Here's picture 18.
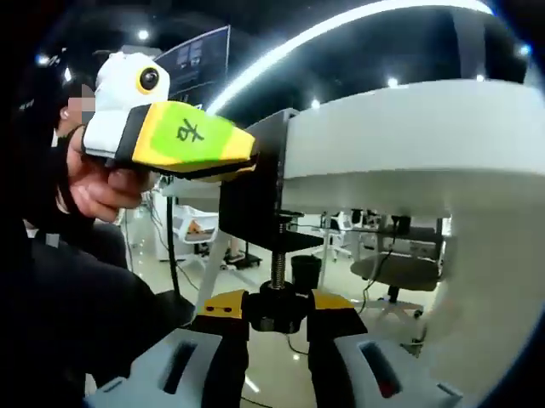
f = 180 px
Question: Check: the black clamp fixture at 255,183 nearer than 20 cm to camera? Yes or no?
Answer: yes

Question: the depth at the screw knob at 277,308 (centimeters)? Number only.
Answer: 8.5

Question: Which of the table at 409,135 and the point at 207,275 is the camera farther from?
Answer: point at 207,275

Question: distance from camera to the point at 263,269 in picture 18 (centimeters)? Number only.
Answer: 190.9

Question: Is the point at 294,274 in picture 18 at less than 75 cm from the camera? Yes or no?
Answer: no

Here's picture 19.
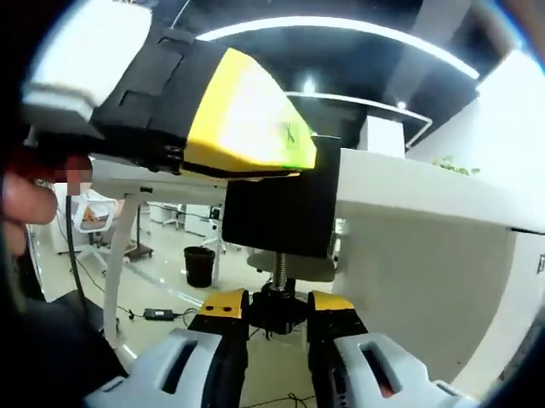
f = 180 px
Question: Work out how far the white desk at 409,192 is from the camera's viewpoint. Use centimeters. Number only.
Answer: 6.6

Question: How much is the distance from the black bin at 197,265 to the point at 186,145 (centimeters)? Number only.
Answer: 146.4

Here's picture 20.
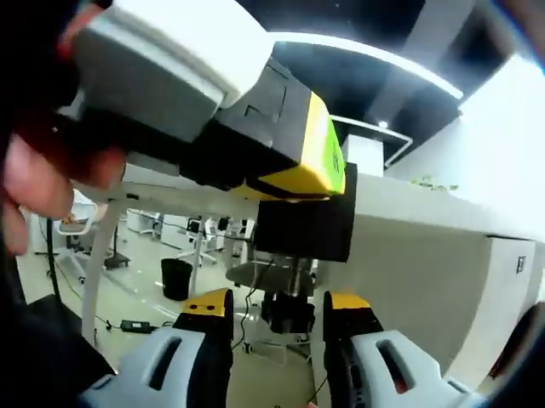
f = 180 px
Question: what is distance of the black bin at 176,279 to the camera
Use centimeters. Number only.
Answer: 111.9

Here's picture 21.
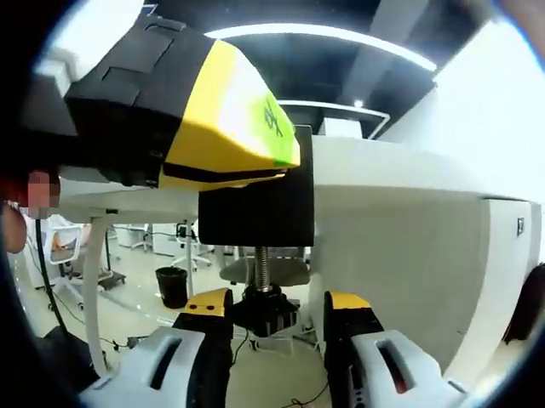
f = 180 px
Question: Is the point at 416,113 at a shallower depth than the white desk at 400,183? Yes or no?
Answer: no

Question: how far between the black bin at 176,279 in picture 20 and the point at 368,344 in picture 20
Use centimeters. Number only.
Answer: 146.0

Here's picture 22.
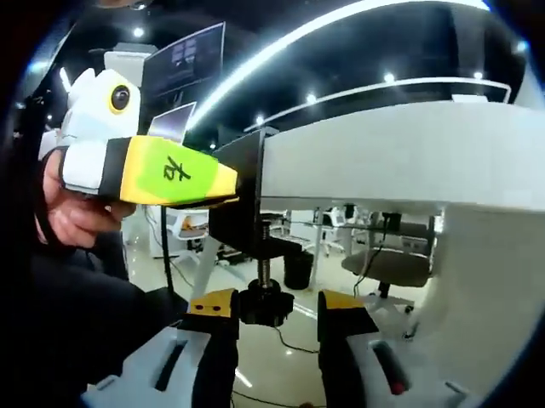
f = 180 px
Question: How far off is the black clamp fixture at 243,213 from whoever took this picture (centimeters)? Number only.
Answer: 7.4

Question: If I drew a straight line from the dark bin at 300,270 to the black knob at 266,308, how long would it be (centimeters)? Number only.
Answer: 141.9

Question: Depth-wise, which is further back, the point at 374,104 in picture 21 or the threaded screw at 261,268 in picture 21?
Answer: point at 374,104 in picture 21

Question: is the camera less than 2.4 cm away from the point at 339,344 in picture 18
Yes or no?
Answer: no

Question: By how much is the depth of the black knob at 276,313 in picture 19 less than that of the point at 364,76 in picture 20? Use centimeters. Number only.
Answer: 195.0

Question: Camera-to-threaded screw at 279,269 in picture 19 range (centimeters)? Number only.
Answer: 9.3

